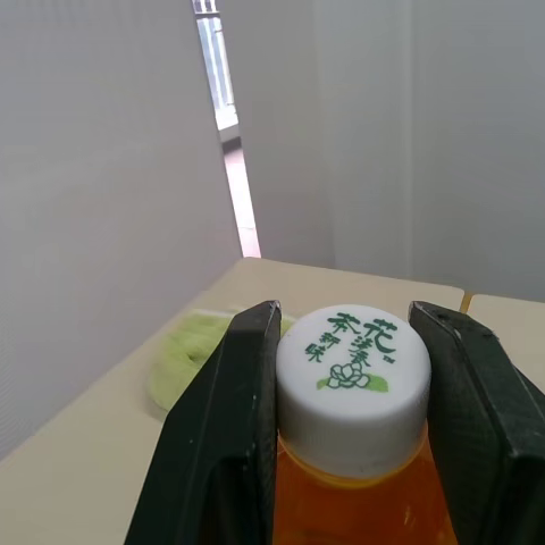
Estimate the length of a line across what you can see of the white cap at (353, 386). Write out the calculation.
Real span ~ 3.3 cm
Endpoints: (353, 305), (353, 477)
Apparent span = 477 - 305 = 172 px
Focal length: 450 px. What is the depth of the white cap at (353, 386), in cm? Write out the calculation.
Depth = focal length * real span / apparent span = 450 * 3.3 / 172 = 8.6 cm
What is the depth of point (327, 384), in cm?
7.7
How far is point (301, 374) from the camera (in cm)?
8.0
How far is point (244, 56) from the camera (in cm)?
79.8
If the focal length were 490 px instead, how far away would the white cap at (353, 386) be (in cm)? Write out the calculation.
Depth = focal length * real span / apparent span = 490 * 3.3 / 172 = 9.4 cm
